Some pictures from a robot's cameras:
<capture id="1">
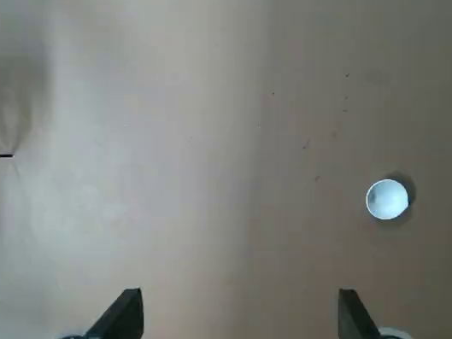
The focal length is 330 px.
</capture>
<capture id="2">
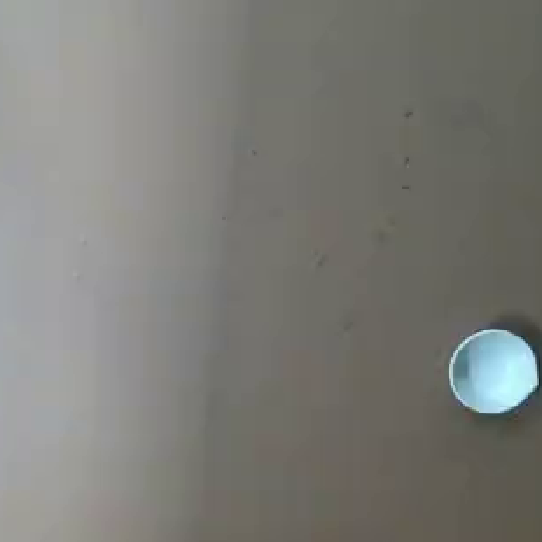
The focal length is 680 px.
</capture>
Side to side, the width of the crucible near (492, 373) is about 6.9 centimeters.
